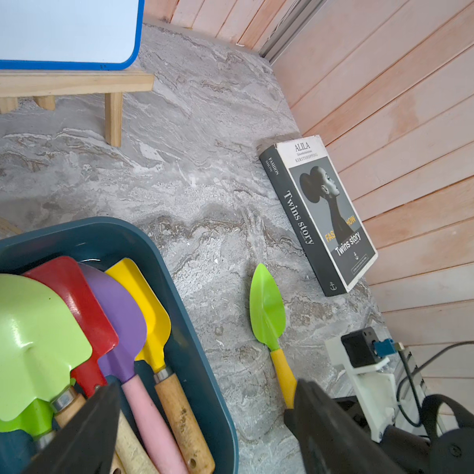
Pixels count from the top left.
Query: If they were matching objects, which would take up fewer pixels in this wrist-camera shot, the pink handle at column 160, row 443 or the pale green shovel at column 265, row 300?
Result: the pale green shovel
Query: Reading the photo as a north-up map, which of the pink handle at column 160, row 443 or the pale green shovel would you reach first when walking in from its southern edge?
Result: the pink handle
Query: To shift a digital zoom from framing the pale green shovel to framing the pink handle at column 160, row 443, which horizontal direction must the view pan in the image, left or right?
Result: left
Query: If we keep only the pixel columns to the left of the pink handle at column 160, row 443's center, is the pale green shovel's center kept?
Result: no
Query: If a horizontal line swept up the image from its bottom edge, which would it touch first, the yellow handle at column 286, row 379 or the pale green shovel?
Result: the yellow handle
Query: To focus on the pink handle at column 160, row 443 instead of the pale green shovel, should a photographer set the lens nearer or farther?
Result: nearer
